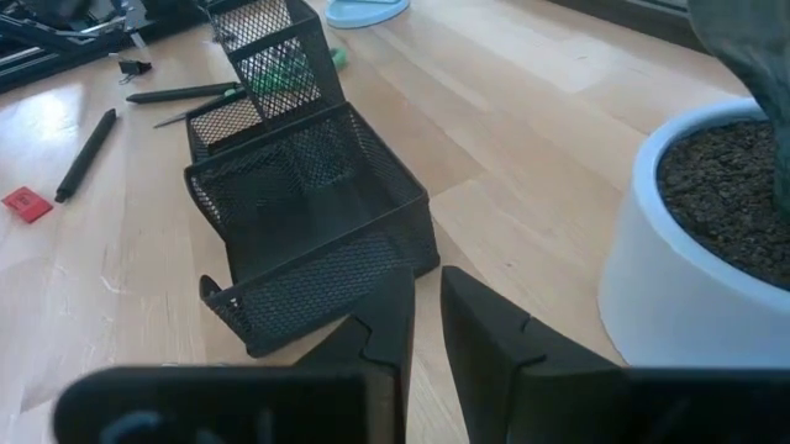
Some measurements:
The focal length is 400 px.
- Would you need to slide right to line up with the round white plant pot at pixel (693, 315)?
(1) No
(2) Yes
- (2) Yes
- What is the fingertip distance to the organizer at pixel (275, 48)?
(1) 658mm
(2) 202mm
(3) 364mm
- (2) 202mm
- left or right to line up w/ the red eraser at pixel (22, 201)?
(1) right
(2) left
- (2) left
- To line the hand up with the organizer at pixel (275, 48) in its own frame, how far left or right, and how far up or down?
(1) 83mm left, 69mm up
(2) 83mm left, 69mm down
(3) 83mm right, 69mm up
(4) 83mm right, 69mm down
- (1) 83mm left, 69mm up
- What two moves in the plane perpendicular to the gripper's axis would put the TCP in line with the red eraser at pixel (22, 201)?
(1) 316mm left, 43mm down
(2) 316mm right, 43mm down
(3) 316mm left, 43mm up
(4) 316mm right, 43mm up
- (1) 316mm left, 43mm down
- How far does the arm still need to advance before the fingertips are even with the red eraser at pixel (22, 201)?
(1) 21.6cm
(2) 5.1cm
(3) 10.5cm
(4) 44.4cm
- (1) 21.6cm
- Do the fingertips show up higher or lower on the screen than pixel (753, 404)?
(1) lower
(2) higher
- (2) higher
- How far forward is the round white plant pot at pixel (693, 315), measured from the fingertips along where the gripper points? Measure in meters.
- 0.007m
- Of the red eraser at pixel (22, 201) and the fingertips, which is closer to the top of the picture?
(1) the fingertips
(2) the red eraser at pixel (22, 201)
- (2) the red eraser at pixel (22, 201)
